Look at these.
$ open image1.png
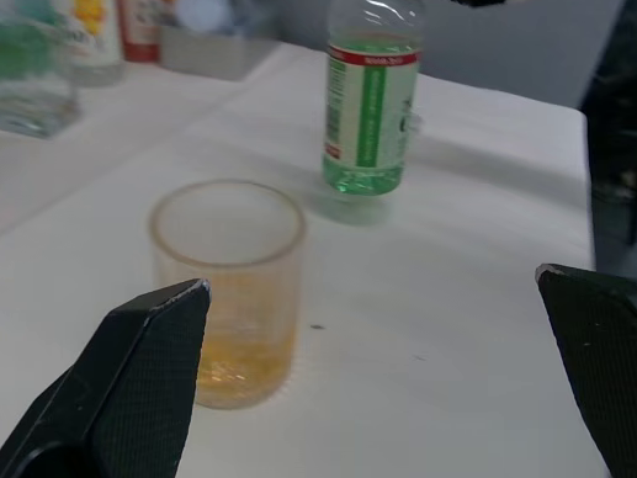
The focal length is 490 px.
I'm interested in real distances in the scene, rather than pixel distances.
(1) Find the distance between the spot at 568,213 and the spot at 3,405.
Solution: about 43.0 centimeters
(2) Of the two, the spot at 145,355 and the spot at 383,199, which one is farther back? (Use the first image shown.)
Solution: the spot at 383,199
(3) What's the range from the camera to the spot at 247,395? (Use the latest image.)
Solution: about 23.8 centimeters
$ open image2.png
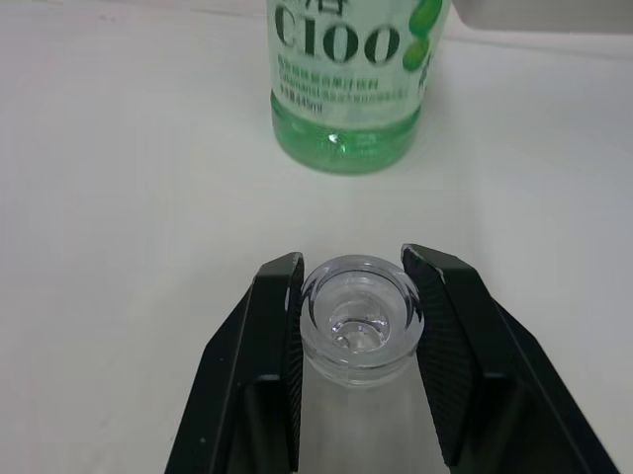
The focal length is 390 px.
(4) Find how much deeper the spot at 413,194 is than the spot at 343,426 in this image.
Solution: about 5.5 centimeters
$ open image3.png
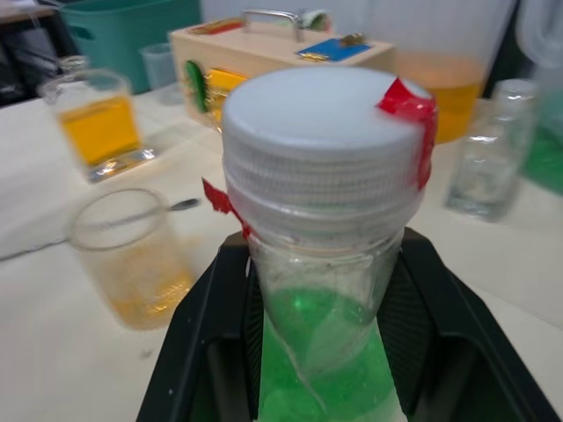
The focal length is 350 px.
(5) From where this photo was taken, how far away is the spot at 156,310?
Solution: about 26.7 centimeters
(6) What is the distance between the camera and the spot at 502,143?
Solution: about 29.7 centimeters
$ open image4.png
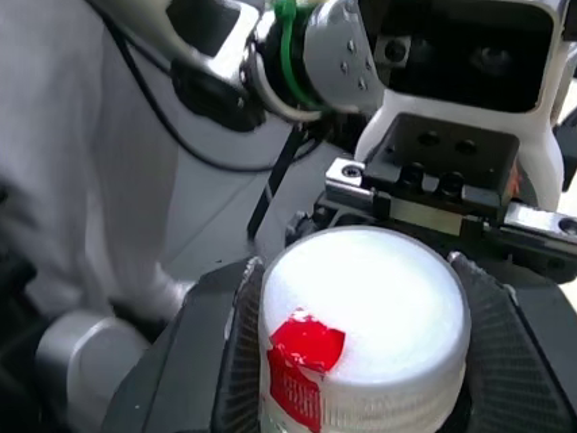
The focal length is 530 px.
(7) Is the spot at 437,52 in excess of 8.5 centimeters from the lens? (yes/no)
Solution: yes
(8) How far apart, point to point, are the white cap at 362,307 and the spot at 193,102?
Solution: about 27.6 centimeters
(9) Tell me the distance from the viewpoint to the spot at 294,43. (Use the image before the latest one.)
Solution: about 42.6 centimeters
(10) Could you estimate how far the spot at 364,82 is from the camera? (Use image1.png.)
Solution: about 32.4 centimeters
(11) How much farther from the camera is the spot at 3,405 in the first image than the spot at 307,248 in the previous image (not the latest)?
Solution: 17.4 centimeters
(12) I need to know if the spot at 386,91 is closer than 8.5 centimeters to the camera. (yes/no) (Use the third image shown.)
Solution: yes
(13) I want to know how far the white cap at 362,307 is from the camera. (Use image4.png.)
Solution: about 8.7 centimeters
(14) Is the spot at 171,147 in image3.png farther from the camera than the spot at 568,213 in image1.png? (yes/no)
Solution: yes
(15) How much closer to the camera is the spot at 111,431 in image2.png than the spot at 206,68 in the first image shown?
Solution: 49.0 centimeters
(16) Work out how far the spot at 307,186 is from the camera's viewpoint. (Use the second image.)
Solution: about 14.7 centimeters
